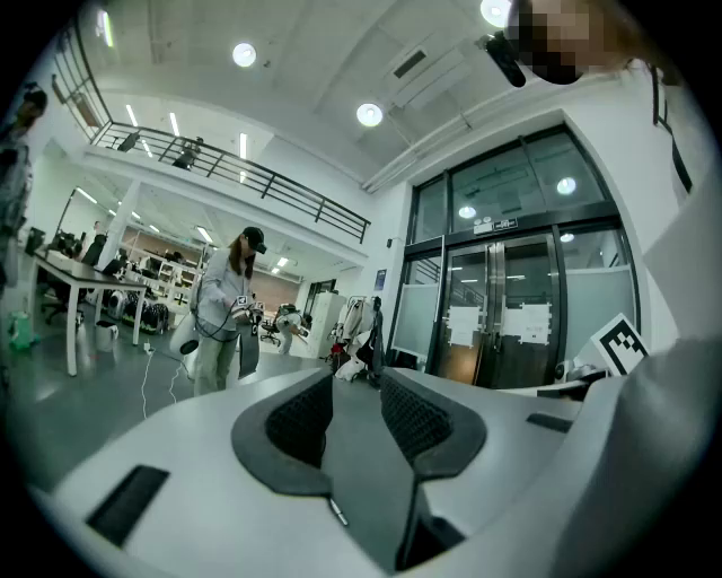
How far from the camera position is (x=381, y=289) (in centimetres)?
342.2

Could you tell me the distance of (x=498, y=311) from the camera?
6.087 feet

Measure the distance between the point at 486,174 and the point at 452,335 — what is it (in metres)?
3.032

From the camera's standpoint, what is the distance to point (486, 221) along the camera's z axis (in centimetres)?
215.1

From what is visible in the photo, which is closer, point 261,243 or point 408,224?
point 261,243

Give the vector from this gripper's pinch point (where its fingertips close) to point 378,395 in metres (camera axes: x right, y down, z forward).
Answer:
(0.267, 1.565, 2.174)

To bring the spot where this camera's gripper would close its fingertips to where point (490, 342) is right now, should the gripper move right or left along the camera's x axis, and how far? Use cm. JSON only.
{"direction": "right", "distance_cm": 165.9}

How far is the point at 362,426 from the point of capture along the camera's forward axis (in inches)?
56.34

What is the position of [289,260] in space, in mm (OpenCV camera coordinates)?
(-2032, -772, 4686)

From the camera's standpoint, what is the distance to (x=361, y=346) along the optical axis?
2.850 meters

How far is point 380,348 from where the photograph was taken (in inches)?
109.90

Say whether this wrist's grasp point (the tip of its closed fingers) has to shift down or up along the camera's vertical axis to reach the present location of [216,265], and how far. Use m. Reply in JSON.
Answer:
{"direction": "up", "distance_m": 0.202}

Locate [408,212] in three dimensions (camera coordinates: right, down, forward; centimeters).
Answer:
(114.0, -173.1, 371.9)

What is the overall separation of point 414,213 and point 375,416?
3.990 meters

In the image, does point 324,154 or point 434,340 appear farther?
point 324,154

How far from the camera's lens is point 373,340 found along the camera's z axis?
2.872 meters

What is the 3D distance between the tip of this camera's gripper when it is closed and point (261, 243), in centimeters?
138.7

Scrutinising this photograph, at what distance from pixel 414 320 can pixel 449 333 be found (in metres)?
0.745

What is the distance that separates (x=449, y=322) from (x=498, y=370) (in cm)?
96.3

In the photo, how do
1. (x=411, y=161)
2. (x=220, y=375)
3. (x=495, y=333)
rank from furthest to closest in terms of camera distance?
(x=411, y=161) > (x=495, y=333) > (x=220, y=375)

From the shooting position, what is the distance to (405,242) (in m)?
3.580

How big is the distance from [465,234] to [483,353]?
182.5 cm

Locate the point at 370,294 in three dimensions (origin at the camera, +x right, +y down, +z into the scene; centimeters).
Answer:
(22.9, 15.4, 368.1)

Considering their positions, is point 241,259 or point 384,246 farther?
point 384,246

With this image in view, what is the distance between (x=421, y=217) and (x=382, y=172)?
1.599 metres

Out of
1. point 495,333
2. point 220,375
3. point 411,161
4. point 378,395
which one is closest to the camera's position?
point 220,375

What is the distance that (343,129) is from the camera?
130.90 inches
